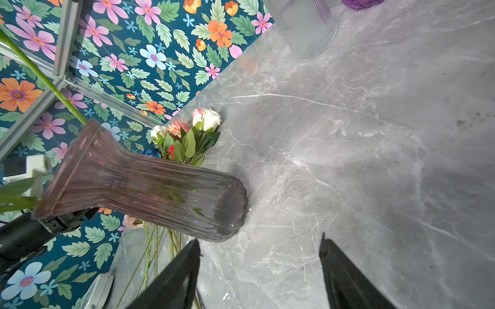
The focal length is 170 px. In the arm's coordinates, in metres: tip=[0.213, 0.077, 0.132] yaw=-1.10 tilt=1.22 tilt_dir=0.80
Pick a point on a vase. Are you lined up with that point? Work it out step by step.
Vase: pixel (193, 200)
Where the gripper would land if it went straight down: (342, 262)
Gap right in the image ≈ -0.141 m
Gap up in the image ≈ 0.069 m
Image right, in the arm's axes = (cos(yaw), sin(yaw)) = (cos(-1.10), sin(-1.10)) = (0.454, -0.891)
Image up, in the arm's axes = (-sin(yaw), cos(yaw)) = (0.891, 0.454)
Move = gap right × image right + gap up × image up = -0.141 × (0.454, -0.891) + 0.069 × (0.891, 0.454) = (-0.003, 0.157) m
Goal = tip + move = (0.213, 0.077) + (-0.003, 0.157) = (0.210, 0.234) m
Length of the move = √((-0.003)² + 0.157²) = 0.157 m
Lined up (within 0.02 m)? 0.157 ≥ 0.02, so no
